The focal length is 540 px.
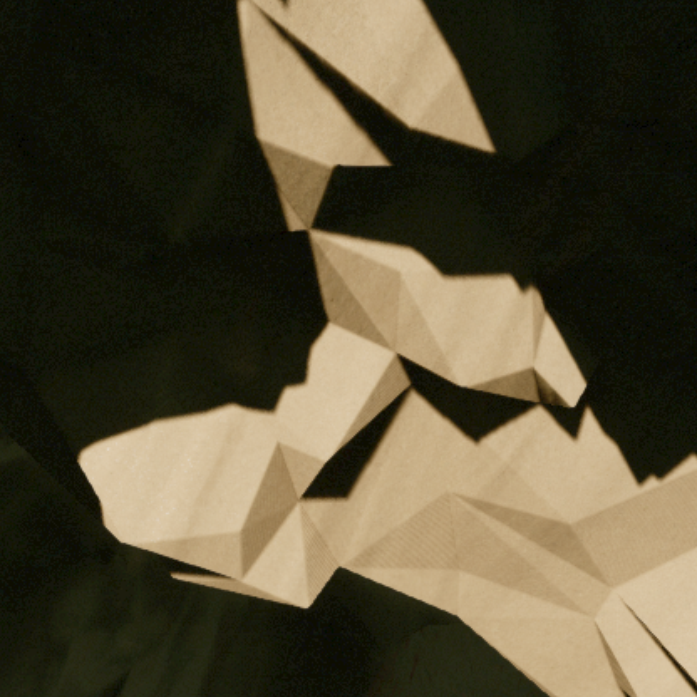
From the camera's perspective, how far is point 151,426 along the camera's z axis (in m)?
3.77

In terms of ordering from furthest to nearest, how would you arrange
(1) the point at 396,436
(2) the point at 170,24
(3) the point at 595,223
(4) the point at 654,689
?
(4) the point at 654,689 → (1) the point at 396,436 → (3) the point at 595,223 → (2) the point at 170,24

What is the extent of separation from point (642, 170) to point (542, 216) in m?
0.59

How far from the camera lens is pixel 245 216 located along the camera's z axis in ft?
10.3

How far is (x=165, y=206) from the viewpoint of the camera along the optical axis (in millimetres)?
3009

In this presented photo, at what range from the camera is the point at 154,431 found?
3.78m

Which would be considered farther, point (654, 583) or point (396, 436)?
point (654, 583)

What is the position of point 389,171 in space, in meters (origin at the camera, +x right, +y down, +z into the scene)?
(0.24, -1.10, 3.26)

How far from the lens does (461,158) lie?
9.83 feet

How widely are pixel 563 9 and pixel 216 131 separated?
1.99m

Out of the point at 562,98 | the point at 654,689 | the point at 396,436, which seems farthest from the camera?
the point at 654,689

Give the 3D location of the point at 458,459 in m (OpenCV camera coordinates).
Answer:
(0.81, 0.82, 4.30)

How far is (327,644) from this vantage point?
12.9 meters

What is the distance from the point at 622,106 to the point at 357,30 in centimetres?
156

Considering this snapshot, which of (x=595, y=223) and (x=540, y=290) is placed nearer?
(x=595, y=223)

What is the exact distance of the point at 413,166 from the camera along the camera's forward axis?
3320 mm

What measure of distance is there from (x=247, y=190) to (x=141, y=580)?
8.91 meters

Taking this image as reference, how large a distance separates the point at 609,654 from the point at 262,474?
11.2 ft

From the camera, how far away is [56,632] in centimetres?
938

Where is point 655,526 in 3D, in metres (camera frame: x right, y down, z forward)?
(2.30, 1.32, 4.52)

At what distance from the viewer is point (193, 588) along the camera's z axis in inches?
409

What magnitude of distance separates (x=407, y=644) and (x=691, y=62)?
1957 centimetres
